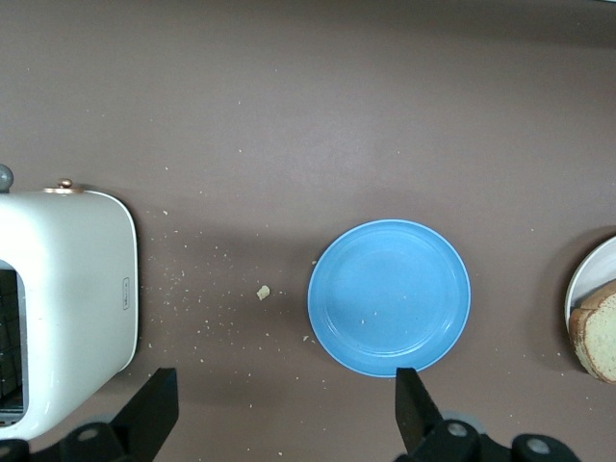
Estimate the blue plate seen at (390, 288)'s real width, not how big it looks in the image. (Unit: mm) 198
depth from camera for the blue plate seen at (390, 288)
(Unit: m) 0.468
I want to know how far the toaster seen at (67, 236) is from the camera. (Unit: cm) 33.4
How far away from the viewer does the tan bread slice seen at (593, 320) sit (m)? 0.439
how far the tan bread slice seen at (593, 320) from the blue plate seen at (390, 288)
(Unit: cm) 24.0
